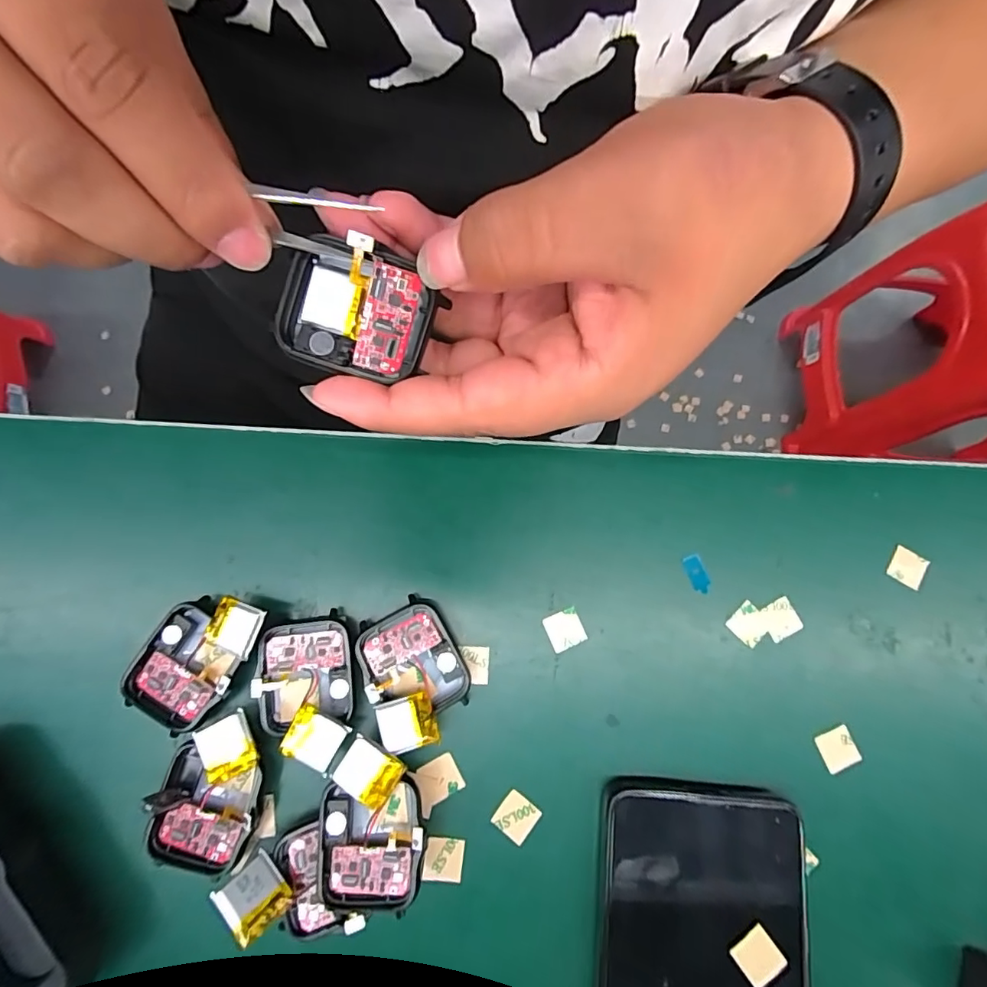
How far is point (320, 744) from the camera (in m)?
0.192
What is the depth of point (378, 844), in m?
0.180
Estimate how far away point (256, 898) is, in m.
0.173
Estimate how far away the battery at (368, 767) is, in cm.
18.3
